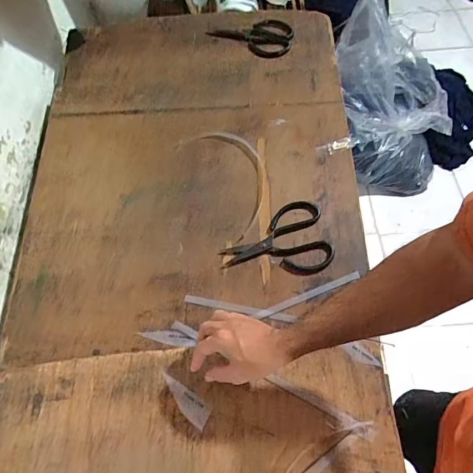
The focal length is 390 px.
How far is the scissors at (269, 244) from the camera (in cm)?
68.2
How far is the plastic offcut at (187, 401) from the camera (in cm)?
58.5
